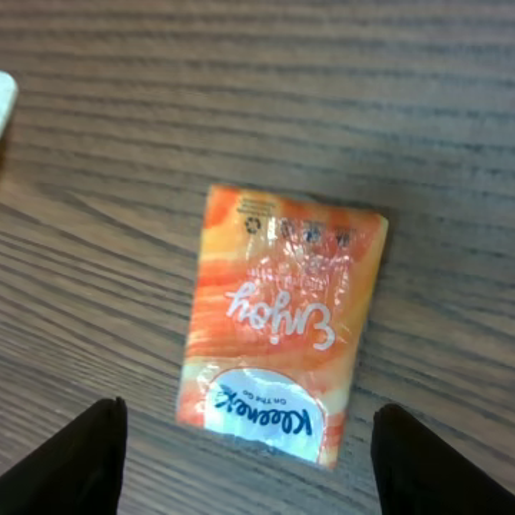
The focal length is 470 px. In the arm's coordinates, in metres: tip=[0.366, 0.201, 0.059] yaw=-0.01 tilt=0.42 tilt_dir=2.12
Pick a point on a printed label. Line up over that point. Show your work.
Printed label: pixel (262, 408)
Going straight down, the gripper lands at: (283, 370)
Error right in the picture ≈ -0.006 m
Error up in the picture ≈ -0.012 m
Picture right, in the arm's axes = (cos(yaw), sin(yaw)) = (cos(-0.01), sin(-0.01)) = (1.000, -0.010)
Picture up, in the arm's axes = (-sin(yaw), cos(yaw)) = (0.010, 1.000)
Move = error right · picture right + error up · picture up = -0.006 · (1.000, -0.010) + (-0.012) · (0.010, 1.000) = (-0.006, -0.012) m
Goal = tip + move = (0.366, 0.201) + (-0.006, -0.012) = (0.360, 0.189) m
Distance to move = √((-0.006)² + (-0.012)²) = 0.013 m
Already lined up (within 0.02 m)? 0.013 < 0.02, so yes
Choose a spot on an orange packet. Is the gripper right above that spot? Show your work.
Orange packet: pixel (291, 252)
Going straight down, the gripper lands at: (283, 370)
Error right in the picture ≈ 0.002 m
Error up in the picture ≈ 0.033 m
Picture right, in the arm's axes = (cos(yaw), sin(yaw)) = (cos(-0.01), sin(-0.01)) = (1.000, -0.010)
Picture up, in the arm's axes = (-sin(yaw), cos(yaw)) = (0.010, 1.000)
Move = error right · picture right + error up · picture up = 0.002 · (1.000, -0.010) + 0.033 · (0.010, 1.000) = (0.002, 0.033) m
Goal = tip + move = (0.366, 0.201) + (0.002, 0.033) = (0.368, 0.234) m
Distance to move = √(0.002² + 0.033²) = 0.033 m
Lined up (within 0.02 m)? 0.033 ≥ 0.02, so no
